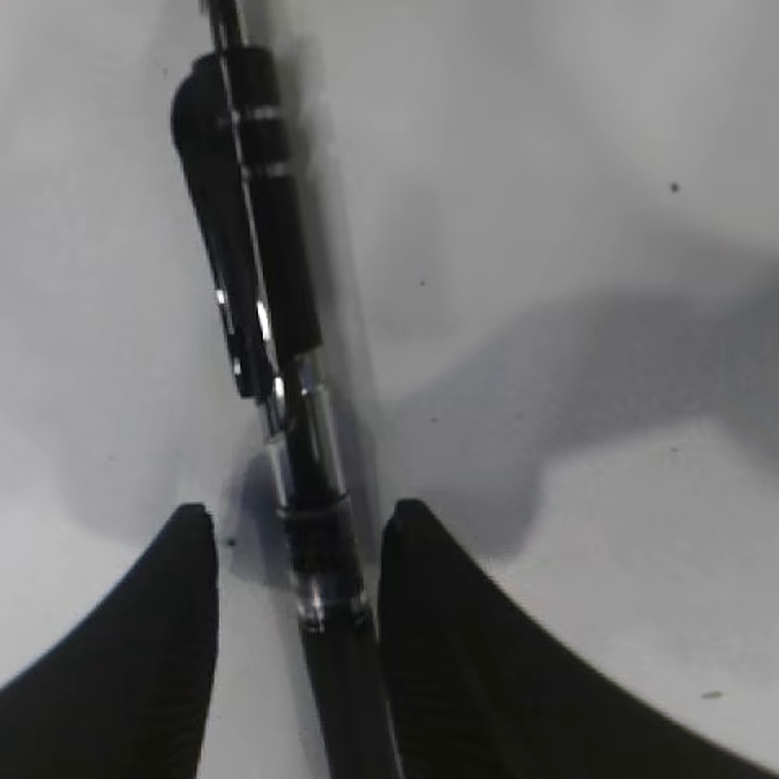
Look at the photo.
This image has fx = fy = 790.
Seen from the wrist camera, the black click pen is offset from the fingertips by 0.009 m left.
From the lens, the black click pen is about 0.109 m away.
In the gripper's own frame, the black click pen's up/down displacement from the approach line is 0.058 m up.
